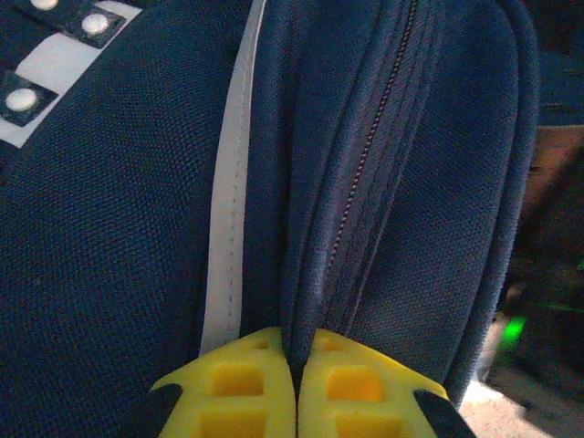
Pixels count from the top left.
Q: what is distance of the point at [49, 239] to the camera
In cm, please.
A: about 11.0 centimetres
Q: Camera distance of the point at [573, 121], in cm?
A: about 9.4 centimetres
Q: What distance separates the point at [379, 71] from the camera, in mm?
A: about 81 millimetres
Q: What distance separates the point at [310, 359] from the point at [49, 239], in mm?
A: about 91 millimetres
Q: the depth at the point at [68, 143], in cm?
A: about 12.0 centimetres
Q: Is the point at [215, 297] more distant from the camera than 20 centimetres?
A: nope
